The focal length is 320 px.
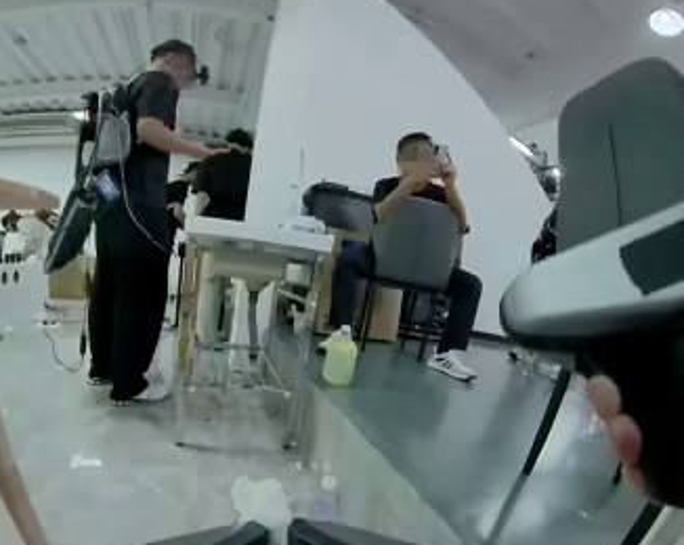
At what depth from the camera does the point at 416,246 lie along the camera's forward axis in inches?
64.38

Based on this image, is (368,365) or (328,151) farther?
(328,151)

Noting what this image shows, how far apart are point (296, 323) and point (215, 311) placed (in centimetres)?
76.5

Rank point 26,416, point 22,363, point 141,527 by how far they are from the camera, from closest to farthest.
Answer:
1. point 141,527
2. point 26,416
3. point 22,363

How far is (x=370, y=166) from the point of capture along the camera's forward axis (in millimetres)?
2858

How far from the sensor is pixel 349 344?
3.407 ft

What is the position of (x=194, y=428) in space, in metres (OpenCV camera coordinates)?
(-0.571, 0.595, 1.038)

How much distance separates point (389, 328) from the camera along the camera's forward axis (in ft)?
7.202

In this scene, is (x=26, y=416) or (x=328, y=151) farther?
(x=328, y=151)

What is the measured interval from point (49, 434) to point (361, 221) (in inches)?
86.37

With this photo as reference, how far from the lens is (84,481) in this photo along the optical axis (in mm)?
573

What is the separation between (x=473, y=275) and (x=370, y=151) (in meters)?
1.630

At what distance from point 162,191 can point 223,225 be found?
503 mm

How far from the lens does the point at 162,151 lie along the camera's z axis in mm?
1197

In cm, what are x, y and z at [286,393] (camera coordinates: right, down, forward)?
(-18.8, 41.8, 104.3)

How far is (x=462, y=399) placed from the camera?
1176 millimetres

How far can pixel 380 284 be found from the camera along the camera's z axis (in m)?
1.710

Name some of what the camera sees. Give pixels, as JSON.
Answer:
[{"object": "small white scrap", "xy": [259, 504]}]
